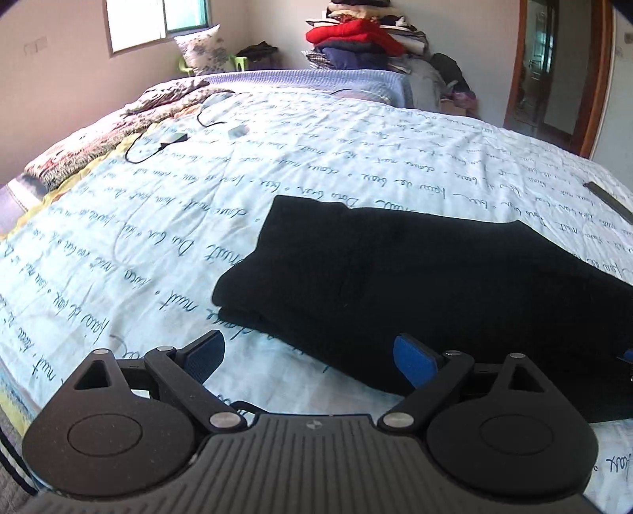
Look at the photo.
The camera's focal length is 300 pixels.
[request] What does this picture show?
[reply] A bedroom seen over a dark gripper, with a black piece of cloth lying on a bed covered in a white sheet printed with blue writing, and a pile of folded fabric in the background.
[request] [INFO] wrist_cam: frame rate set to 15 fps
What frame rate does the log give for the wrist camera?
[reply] 15 fps
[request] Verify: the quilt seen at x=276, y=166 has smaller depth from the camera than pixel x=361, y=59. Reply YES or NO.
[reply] YES
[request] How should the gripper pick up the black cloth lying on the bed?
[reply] Pinch it gently by an edge or a fold and lift slowly so the sheet underneath isn't dragged along.
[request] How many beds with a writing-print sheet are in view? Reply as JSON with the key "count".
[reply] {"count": 1}
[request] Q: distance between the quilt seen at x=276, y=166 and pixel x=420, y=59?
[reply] Roughly 220.2 cm in a straight line.
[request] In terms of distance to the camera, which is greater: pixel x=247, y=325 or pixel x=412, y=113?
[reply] That would be pixel x=412, y=113.
